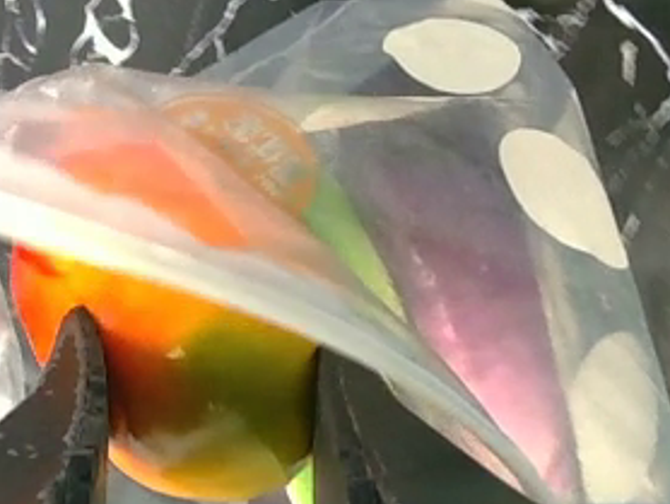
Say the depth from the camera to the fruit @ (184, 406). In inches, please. 5.1 inches.
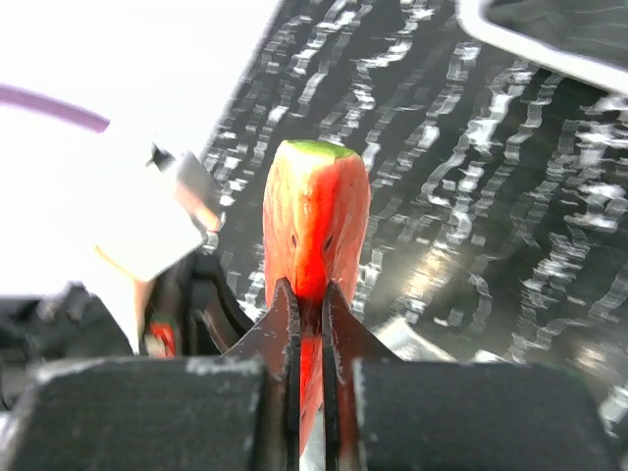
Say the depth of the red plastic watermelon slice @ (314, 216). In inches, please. 4.1 inches.
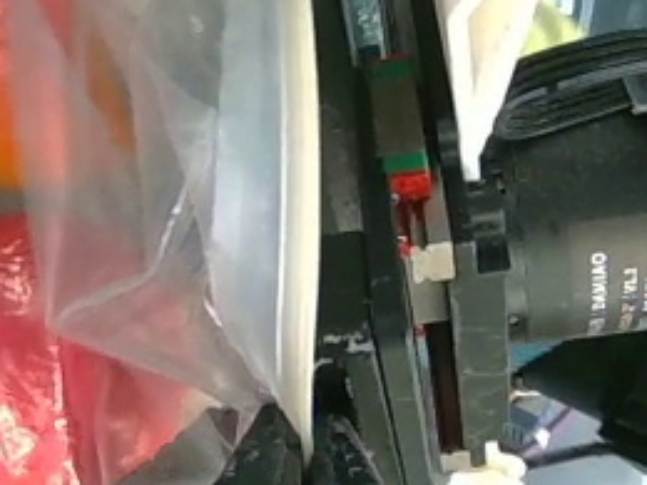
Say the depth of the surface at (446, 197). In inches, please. 6.6 inches.
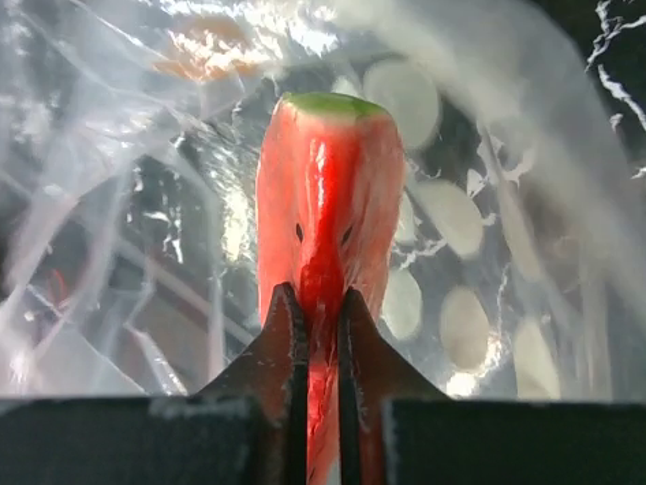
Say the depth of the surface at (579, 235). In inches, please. 7.9 inches.
